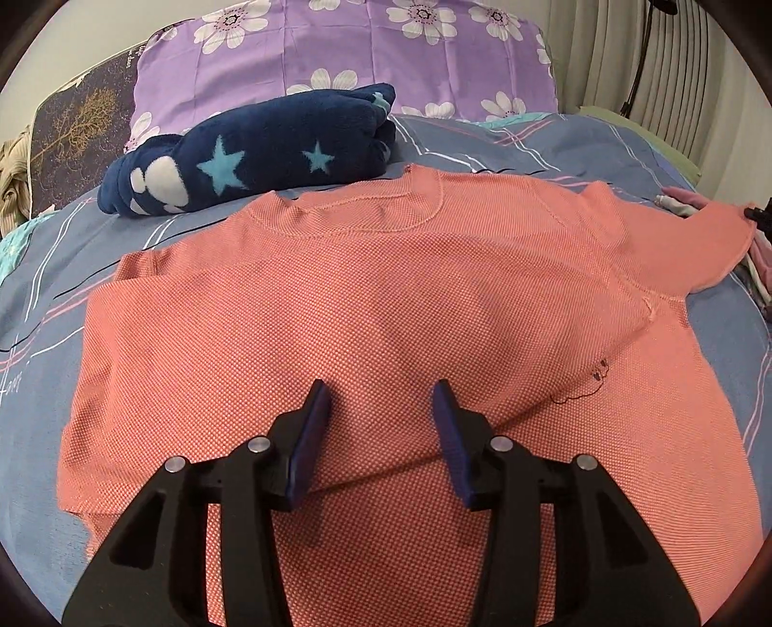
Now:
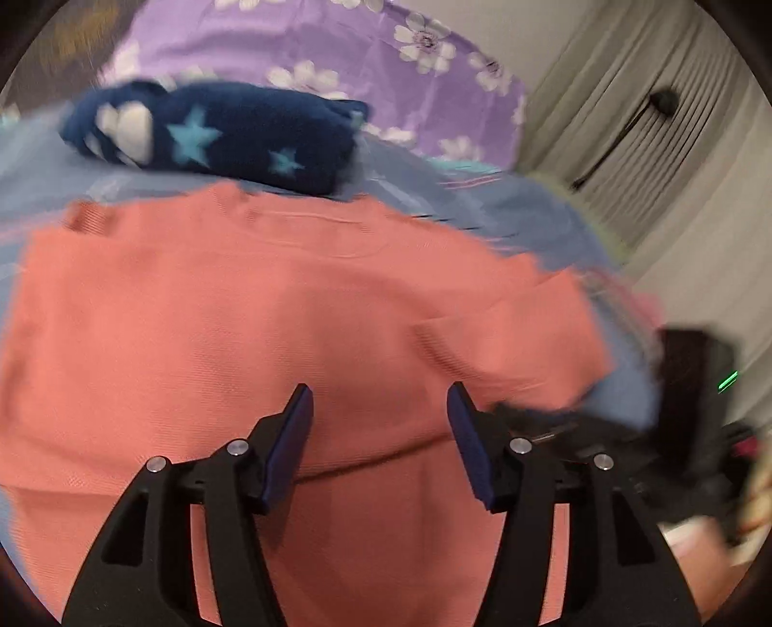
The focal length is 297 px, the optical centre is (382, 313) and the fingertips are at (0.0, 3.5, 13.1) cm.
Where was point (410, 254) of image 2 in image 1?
[472, 209]
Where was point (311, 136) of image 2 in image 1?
[328, 124]
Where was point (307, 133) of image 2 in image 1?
[323, 123]
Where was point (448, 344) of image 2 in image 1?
[536, 293]
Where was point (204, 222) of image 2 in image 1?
[249, 236]
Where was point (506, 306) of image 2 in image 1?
[590, 239]
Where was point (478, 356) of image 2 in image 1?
[573, 300]
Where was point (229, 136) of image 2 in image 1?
[254, 152]
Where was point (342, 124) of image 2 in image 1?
[359, 105]
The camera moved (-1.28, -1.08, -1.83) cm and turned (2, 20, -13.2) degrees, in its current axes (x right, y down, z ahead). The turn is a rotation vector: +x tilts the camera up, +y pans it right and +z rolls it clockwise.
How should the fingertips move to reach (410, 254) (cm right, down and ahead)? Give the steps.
In image 1: (472, 209)
Lens distortion: too large to triangulate
Depth ≈ 22.4 cm
Right of the camera ≈ 2.2 cm
Down from the camera ≈ -4.6 cm
From the fingertips = (right, down, depth) - fingertips = (2.2, -4.6, 22.4) - (0.0, 3.5, 13.1) = (2.2, -8.1, 9.3) cm
Between the fingers? no
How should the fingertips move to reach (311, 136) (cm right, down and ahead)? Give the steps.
In image 1: (328, 124)
Lens distortion: too large to triangulate
Depth ≈ 19.3 cm
Right of the camera ≈ -5.4 cm
Down from the camera ≈ -13.5 cm
From the fingertips = (right, down, depth) - fingertips = (-5.4, -13.5, 19.3) - (0.0, 3.5, 13.1) = (-5.4, -17.0, 6.2) cm
Between the fingers? no
